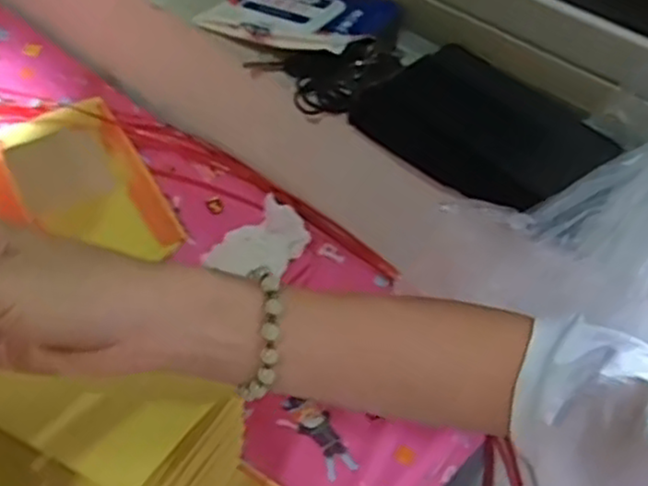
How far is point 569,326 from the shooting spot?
39.0 cm

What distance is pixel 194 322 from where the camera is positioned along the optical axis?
314 millimetres

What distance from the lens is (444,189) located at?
1.857ft

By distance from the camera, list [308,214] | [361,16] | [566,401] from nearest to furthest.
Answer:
1. [566,401]
2. [361,16]
3. [308,214]

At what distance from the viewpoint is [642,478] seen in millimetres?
327

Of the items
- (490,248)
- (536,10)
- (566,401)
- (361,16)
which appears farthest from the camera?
(361,16)

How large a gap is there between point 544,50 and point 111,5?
1.532ft

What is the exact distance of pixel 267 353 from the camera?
1.088 ft

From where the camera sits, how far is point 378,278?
68.0 centimetres

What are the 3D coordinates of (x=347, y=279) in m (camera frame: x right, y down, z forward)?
(0.021, 0.033, 0.669)

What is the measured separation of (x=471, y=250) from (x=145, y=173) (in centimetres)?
36.0

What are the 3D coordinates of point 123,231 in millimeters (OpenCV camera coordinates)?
(-194, -11, 692)

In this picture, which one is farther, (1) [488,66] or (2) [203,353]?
(1) [488,66]

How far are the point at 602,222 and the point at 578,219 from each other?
1.5cm

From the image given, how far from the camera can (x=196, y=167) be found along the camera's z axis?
74.7 cm

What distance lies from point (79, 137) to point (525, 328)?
532 millimetres

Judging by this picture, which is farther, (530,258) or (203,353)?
(530,258)

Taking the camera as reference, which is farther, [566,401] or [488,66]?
[488,66]

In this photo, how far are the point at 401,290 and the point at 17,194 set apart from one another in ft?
1.309

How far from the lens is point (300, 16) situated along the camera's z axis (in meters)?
0.651

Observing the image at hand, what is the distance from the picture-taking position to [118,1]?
2.539ft

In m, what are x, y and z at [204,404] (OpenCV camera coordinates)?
(-0.066, 0.088, 0.397)

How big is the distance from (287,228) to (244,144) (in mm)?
128
